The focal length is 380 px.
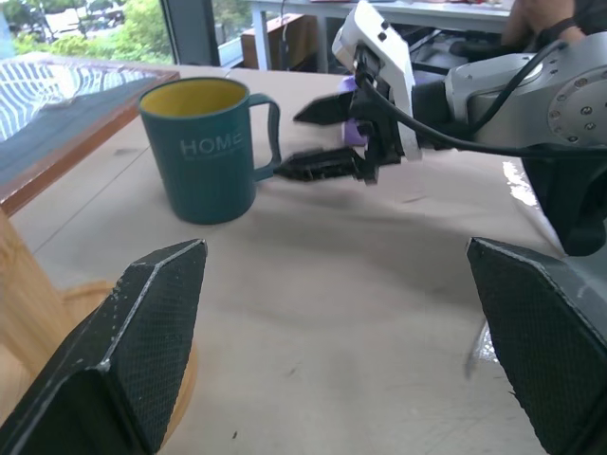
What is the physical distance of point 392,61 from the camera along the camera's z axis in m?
0.231

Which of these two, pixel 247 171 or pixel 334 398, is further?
pixel 247 171

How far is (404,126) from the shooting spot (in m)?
0.249

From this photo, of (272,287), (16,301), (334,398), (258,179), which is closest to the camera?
(16,301)

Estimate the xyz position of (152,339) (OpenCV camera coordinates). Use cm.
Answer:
(-2.8, 2.0, 6.8)

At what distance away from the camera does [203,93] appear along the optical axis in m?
0.287

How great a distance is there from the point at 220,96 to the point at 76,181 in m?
0.177

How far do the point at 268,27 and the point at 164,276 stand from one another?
3.959 ft

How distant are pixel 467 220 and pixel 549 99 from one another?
104 mm

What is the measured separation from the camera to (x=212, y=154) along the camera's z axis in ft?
0.826

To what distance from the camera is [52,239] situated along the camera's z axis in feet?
0.950

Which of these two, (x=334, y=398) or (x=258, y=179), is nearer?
(x=334, y=398)

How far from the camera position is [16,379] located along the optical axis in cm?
19.0

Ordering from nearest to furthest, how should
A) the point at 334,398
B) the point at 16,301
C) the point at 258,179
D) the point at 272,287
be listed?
the point at 16,301 < the point at 334,398 < the point at 272,287 < the point at 258,179

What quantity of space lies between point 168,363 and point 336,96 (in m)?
0.288

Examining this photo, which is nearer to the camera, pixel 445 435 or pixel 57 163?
pixel 445 435

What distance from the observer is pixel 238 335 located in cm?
22.1

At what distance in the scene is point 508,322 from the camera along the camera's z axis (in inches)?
3.20

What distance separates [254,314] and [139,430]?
0.171m

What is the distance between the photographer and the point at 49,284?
156 mm

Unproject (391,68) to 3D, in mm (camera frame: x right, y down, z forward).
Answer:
(55, -101, 234)

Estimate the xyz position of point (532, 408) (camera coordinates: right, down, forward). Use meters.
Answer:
(0.045, 0.036, 0.073)

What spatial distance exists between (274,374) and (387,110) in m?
0.169
